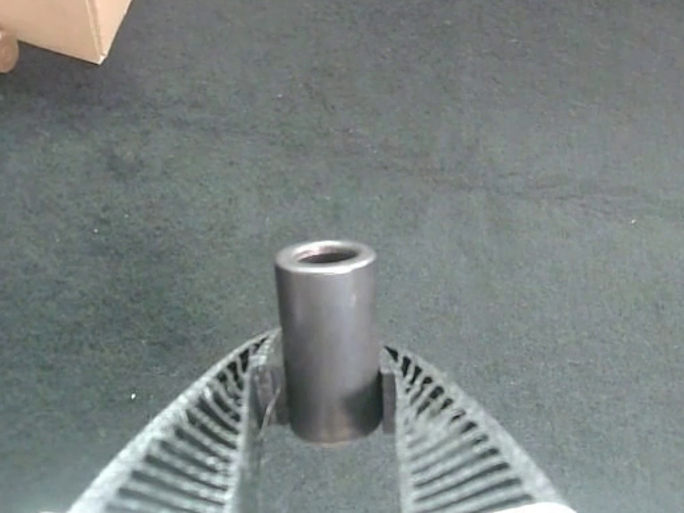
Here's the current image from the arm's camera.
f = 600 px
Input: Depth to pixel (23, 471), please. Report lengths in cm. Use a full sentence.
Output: Pixel (23, 471) is at a depth of 17.7 cm.
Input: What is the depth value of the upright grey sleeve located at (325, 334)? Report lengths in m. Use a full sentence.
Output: The z-distance from the camera to the upright grey sleeve located at (325, 334) is 0.111 m.
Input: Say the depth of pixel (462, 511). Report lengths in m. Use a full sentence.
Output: In camera coordinates, pixel (462, 511) has a depth of 0.084 m.
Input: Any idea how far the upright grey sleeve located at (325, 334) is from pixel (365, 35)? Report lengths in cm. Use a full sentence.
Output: Measured in 3D, the distance from the upright grey sleeve located at (325, 334) to pixel (365, 35) is 20.5 cm.
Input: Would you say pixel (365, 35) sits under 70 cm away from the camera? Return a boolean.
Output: True
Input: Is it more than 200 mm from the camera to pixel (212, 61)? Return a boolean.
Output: True
